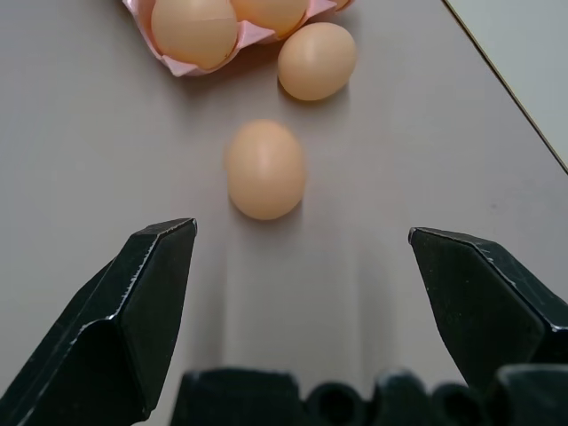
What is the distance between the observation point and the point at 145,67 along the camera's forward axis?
18.7 cm

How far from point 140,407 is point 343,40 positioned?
18.4 cm

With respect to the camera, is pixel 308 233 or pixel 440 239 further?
pixel 308 233

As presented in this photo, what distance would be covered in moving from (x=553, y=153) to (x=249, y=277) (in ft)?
0.723

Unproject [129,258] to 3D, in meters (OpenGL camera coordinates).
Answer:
(-0.029, -0.009, -0.067)

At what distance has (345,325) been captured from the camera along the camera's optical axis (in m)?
0.168

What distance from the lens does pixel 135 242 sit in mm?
72

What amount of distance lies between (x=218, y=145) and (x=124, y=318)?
0.135 meters

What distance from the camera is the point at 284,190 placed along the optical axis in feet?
0.509

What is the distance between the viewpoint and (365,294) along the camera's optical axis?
0.174 meters

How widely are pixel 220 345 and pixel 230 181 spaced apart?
2.92 inches

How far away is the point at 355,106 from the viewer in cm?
20.5

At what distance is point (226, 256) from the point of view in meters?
0.167

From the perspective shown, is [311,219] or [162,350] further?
[311,219]

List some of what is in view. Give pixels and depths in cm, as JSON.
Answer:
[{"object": "egg", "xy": [264, 169], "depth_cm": 15.2}]

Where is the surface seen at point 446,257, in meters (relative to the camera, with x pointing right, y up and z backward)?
(0.040, -0.011, -0.083)

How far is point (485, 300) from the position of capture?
2.71 inches
